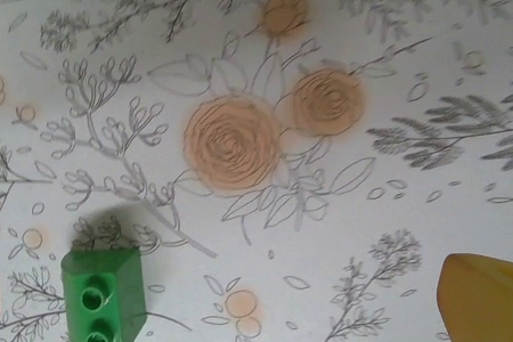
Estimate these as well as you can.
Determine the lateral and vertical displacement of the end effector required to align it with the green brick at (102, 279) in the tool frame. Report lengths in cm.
left by 4.1 cm / down by 5.1 cm
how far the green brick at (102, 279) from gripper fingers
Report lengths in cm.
8.2 cm
